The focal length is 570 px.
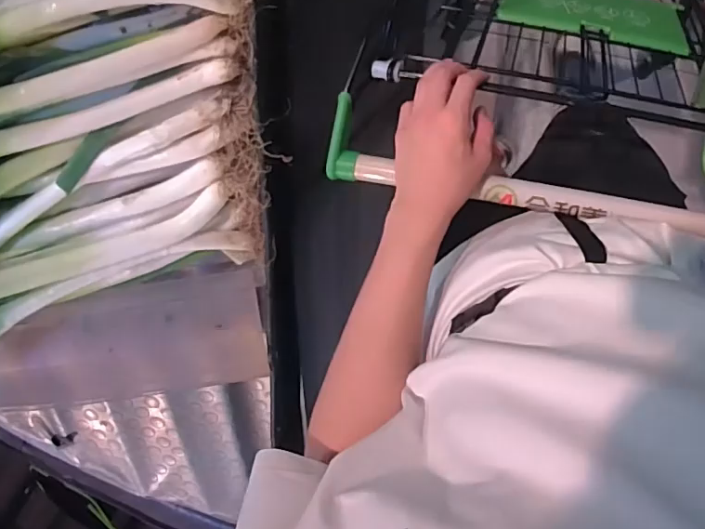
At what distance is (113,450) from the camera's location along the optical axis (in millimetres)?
867

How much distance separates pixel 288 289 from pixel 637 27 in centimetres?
58.3

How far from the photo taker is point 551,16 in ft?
2.16

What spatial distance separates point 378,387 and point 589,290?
0.20 meters

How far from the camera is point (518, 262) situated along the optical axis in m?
0.47

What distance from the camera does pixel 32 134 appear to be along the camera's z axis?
1.745 ft

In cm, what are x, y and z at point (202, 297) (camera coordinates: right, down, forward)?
(-20.4, 4.5, 75.3)

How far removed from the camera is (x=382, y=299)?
0.51m

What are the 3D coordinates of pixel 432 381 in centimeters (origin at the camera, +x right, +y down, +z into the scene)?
(6.0, 9.2, 44.1)

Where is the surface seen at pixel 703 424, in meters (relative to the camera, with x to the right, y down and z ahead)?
(0.160, 0.080, 0.224)

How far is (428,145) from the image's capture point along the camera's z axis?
512mm

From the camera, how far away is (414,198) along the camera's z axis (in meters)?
0.51

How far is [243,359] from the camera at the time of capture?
0.82 m

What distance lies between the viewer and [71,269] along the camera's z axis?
606 millimetres
